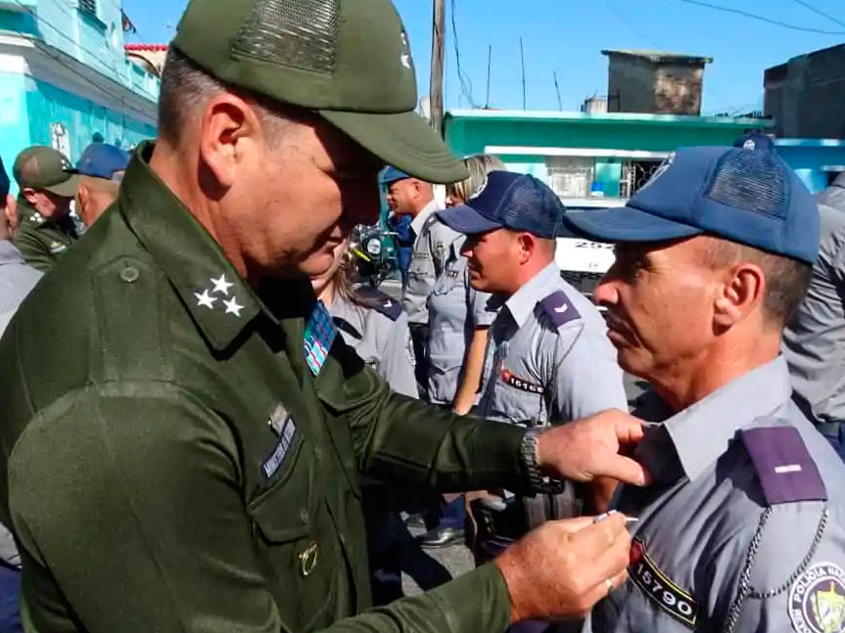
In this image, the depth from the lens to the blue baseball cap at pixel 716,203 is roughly 5 feet.
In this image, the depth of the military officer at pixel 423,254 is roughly 13 feet.
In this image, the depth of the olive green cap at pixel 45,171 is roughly 12 feet.
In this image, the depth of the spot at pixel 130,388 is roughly 4 feet.
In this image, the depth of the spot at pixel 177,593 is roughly 4 feet.
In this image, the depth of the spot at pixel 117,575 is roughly 4 feet.
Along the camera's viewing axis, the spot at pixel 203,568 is 4 feet out.
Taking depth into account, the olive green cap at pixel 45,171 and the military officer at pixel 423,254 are 4 feet apart.
